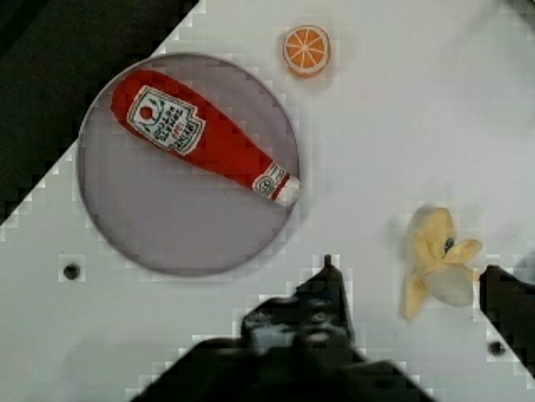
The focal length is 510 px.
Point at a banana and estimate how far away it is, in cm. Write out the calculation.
Location: (435, 258)
Opposite edges: (440, 300), (447, 209)
Span in pixels = √((447 - 440)² + (300 - 209)²) = 91 px
Real span ≈ 10.6 cm
Distance = focal length · real span / span in pixels = 510 · 10.6 / 91 = 59.4 cm
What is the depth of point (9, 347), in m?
0.592
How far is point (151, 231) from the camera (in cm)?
59.8
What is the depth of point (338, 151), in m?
0.607
